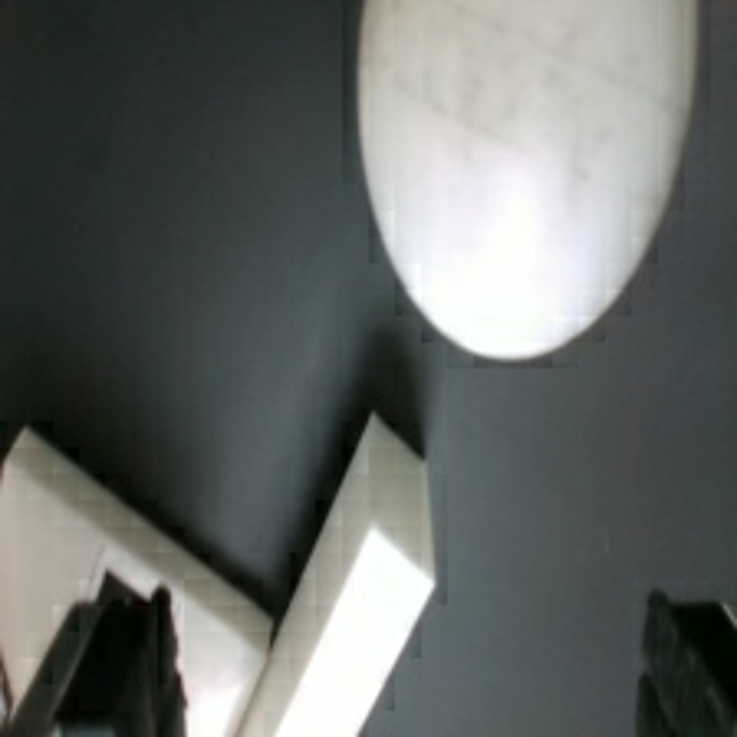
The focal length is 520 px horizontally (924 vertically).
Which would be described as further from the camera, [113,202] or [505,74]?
[113,202]

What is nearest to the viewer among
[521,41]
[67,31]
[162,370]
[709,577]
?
[521,41]

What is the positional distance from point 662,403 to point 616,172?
100mm

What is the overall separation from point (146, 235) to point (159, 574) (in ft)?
0.199

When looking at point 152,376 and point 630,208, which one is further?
point 152,376

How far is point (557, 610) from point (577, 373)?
54 millimetres

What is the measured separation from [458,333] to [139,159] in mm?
92

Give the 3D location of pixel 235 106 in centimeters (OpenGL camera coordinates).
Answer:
(-3.6, 3.7, -13.4)

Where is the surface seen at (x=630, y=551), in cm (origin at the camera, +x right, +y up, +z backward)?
(8.6, -3.6, -17.6)

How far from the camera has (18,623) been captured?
0.163m

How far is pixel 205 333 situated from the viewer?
152 millimetres

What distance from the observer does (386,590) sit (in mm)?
139

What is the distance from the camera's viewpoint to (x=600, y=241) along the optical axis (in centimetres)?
8.2

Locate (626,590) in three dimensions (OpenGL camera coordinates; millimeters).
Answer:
(88, -44, -181)

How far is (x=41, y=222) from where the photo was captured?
143mm

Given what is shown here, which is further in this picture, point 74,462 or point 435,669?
point 435,669

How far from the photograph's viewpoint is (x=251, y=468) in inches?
6.54

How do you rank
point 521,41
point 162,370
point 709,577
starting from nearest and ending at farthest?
point 521,41 < point 162,370 < point 709,577

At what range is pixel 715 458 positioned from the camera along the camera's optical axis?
165 mm

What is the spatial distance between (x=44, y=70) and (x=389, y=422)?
0.350ft

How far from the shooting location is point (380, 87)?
8.6 centimetres

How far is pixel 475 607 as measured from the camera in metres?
0.183

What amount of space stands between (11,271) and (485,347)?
0.133 meters
